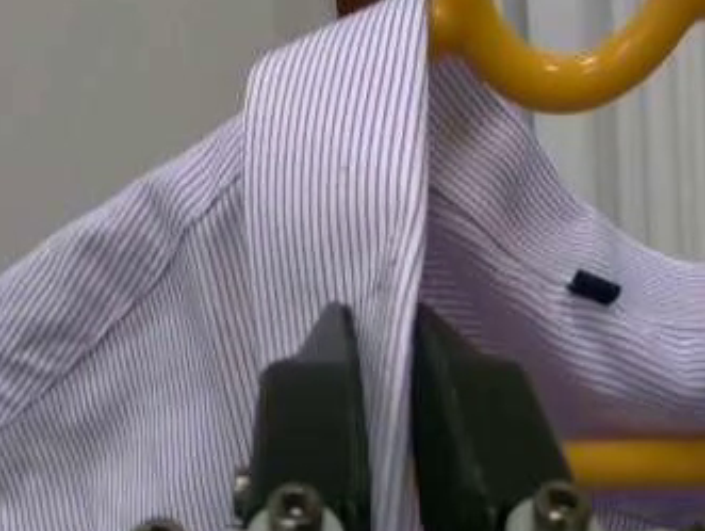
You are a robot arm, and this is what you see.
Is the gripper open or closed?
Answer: It is mostly closed, with fabric between its jaws.
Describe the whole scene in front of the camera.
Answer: A light shirt with thin dark stripes hangs on a glossy yellow hanger, with its front edge between two dark gripper jaws. A small black tag or clip-like piece sits on the inside of the fabric at the right. Behind it are a plain grey surface and a pale, vertically ridged backdrop.
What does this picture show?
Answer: It shows a gripper's dark jaws at the edge of a striped shirt hanging on a yellow hanger.
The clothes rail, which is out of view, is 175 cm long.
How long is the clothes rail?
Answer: 175 cm
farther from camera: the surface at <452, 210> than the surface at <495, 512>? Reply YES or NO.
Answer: YES
